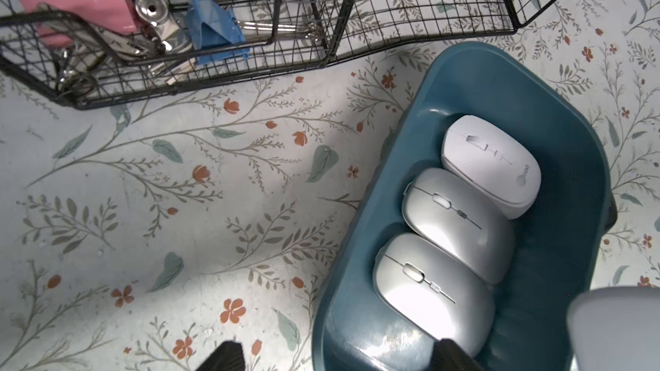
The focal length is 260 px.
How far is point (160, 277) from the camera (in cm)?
17.4
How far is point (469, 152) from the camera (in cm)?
21.7
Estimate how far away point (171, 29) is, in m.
0.18
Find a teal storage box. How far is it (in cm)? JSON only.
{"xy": [371, 351], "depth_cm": 20.1}
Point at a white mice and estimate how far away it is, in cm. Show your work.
Location: (483, 155)
Opposite edges: (448, 128), (535, 197)
Apparent size = √((535 - 448)² + (197 - 128)²) = 111 px
Real size ≈ 9.0 cm
Distance = focal length × real size / apparent size = 260 × 9.0 / 111 = 21.1 cm
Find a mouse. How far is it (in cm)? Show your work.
Location: (423, 283)
Opposite edges: (379, 251), (489, 332)
Apparent size = √((489 - 379)² + (332 - 251)²) = 137 px
Real size ≈ 10.5 cm
Distance = focal length × real size / apparent size = 260 × 10.5 / 137 = 19.9 cm
